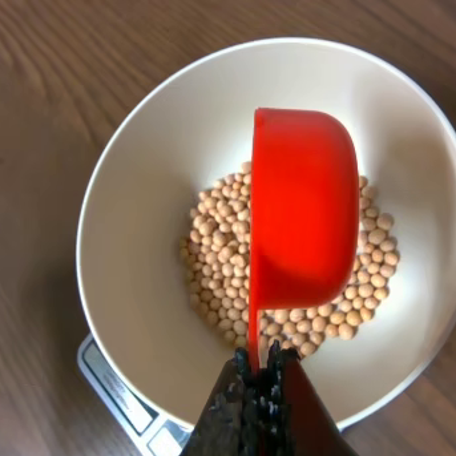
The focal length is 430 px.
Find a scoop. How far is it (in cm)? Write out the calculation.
Pixel: (305, 198)
Opposite edges: (251, 239), (355, 241)
Size in pixels = sqrt((355 - 251)**2 + (241 - 239)**2) = 104 px
True size ~ 2.6 cm
Distance = focal length * true size / size in pixels = 430 * 2.6 / 104 = 10.8 cm
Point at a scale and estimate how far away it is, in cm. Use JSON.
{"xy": [157, 436], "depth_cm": 25.6}
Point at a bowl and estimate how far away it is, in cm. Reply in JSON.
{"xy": [178, 145], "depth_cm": 22.8}
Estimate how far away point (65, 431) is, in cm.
29.3
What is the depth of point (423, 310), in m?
0.173
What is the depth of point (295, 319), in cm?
21.9
